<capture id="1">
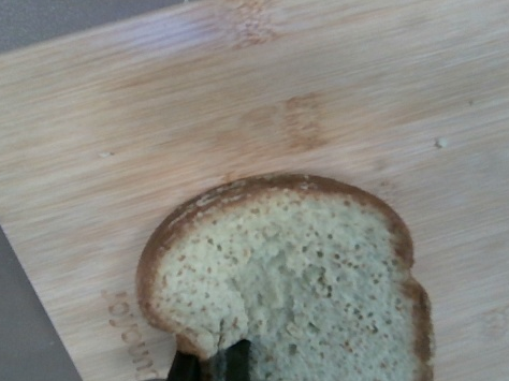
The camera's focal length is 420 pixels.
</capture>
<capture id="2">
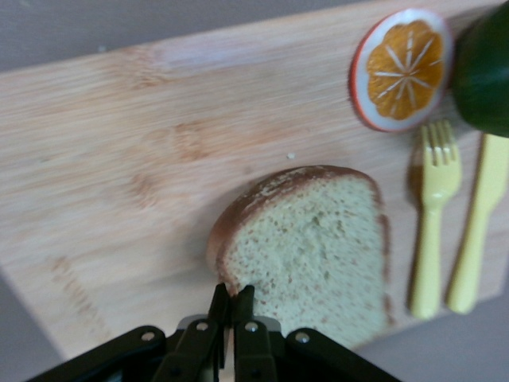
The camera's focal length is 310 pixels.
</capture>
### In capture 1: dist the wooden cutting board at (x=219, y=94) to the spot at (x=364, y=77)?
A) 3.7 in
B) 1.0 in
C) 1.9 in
C

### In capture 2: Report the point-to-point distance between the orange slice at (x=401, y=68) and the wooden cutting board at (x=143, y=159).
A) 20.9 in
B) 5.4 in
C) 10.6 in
B

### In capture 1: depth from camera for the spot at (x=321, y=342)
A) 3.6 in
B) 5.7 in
B

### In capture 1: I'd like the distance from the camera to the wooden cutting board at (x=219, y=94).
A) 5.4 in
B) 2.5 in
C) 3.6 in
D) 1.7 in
A

